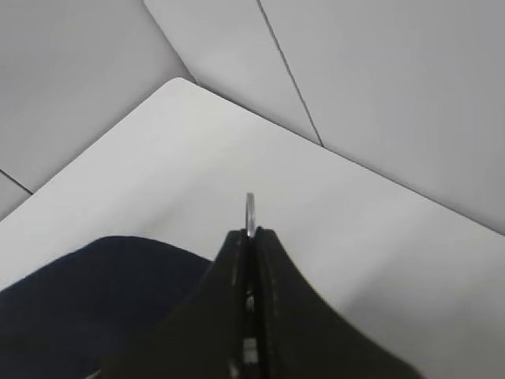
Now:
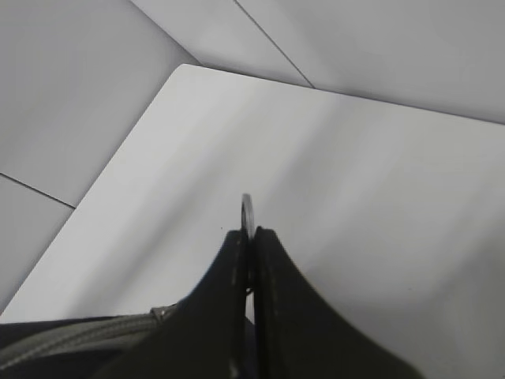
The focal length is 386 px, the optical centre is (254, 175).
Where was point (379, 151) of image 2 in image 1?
[385, 225]
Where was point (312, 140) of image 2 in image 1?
[319, 196]
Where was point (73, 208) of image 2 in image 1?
[30, 193]
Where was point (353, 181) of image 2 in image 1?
[359, 247]
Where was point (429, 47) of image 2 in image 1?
[461, 162]
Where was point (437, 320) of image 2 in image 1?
out of view
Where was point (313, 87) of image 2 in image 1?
[323, 146]
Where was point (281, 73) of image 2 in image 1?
[292, 123]
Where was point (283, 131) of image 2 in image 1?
[290, 179]
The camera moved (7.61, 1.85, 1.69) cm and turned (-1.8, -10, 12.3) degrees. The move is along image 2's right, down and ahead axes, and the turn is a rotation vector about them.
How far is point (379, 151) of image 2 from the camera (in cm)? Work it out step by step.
In image 1: (385, 225)
Lens distortion: small
With the camera's turn undone = (385, 225) rotated by (1.8, 10, -12.3) degrees = (472, 177)
Shift in x = 472 − 379 = 93 px
Pixels from centre = 472 − 254 = 218 px
Depth = (focal length × move right − pixels from centre × move ahead) / shift = (386 × 7.61 − 218 × 1.69) / 93 = (2937.46 − 368.42) / 93 = 2569.04 / 93 = 27.6 cm
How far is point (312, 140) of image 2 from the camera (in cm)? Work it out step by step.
In image 1: (319, 196)
Lens distortion: small
With the camera's turn undone = (319, 196) rotated by (1.8, 10, -12.3) degrees = (392, 162)
Shift in x = 392 − 312 = 80 px
Pixels from centre = 392 − 254 = 138 px
Depth = (focal length × move right − pixels from centre × move ahead) / shift = (386 × 7.61 − 138 × 1.69) / 80 = (2937.46 − 233.22) / 80 = 2704.24 / 80 = 33.8 cm
